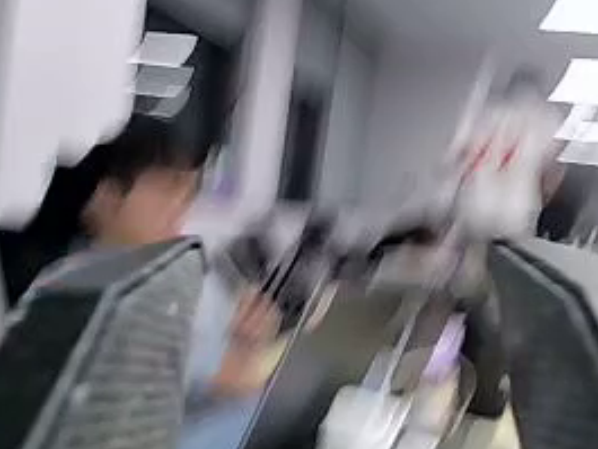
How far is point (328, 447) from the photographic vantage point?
754 mm

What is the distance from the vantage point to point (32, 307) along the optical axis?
76 mm

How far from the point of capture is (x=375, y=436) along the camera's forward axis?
0.732 meters

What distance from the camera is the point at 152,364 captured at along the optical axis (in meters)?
0.082

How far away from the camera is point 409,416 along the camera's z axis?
2.512 ft

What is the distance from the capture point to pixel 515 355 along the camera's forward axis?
89 mm
